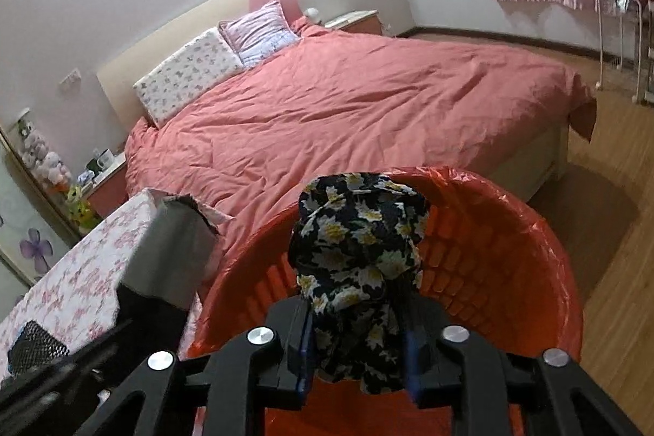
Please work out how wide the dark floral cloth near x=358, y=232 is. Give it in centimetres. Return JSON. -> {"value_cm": 3.2}
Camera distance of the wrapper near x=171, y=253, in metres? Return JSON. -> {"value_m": 0.138}
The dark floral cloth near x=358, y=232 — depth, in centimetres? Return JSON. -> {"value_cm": 8.9}
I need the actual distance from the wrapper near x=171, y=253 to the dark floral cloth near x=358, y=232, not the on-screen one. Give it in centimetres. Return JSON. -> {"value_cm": 10.3}
